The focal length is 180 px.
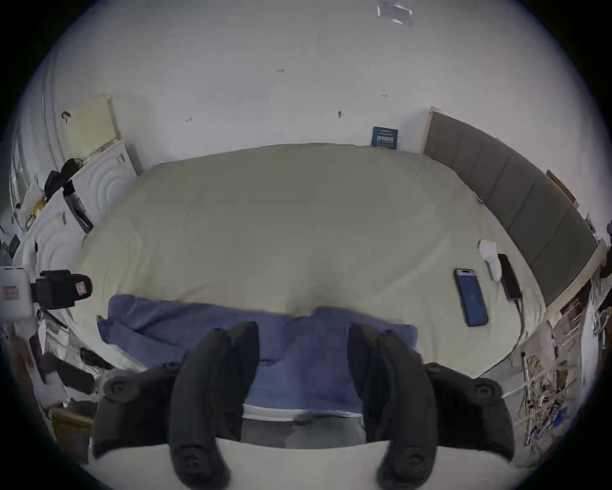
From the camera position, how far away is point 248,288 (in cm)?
33.4

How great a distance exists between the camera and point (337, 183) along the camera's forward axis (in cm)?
60.1

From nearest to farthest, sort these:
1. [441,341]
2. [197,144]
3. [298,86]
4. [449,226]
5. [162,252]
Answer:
[441,341]
[162,252]
[449,226]
[298,86]
[197,144]

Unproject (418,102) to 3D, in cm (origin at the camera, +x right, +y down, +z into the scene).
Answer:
(72.5, -91.4, 77.1)

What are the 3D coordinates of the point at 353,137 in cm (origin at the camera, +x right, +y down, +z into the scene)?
(29.9, -69.0, 100.0)

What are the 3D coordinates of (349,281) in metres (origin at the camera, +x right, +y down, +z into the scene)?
(0.086, 0.070, 0.347)

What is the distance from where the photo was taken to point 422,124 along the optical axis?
87.3 cm

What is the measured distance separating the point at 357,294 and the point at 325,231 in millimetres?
178

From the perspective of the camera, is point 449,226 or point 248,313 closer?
point 248,313

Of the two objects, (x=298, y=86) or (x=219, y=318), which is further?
(x=298, y=86)

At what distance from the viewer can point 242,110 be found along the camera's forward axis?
86.1 centimetres

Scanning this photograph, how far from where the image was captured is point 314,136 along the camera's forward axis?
100.3 centimetres

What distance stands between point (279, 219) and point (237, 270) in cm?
18.1

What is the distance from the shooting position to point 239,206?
1.701ft

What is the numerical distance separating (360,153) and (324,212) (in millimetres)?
570

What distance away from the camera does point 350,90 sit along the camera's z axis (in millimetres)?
785

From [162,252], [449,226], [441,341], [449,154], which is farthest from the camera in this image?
[449,154]

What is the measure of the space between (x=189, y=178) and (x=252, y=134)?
0.51 metres

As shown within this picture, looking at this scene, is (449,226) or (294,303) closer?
(294,303)

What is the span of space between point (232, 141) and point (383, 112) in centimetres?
98.7

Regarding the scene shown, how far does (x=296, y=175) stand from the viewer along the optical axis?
0.65 meters

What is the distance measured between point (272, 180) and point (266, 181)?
0.83 inches

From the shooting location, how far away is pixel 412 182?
612mm
